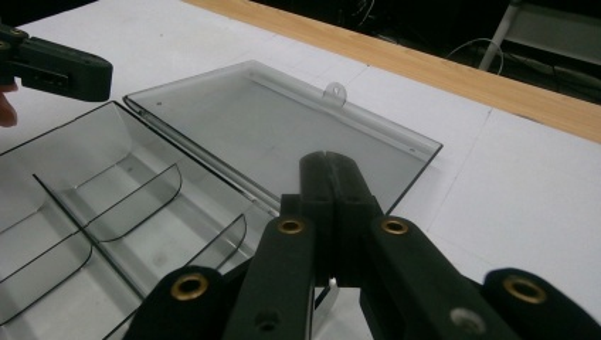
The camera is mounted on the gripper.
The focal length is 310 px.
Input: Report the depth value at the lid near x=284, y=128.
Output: 248 mm
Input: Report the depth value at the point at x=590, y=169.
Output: 216 mm
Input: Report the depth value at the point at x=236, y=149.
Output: 231 mm
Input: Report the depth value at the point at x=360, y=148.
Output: 232 mm
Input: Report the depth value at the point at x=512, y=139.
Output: 237 mm
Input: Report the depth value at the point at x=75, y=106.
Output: 269 mm
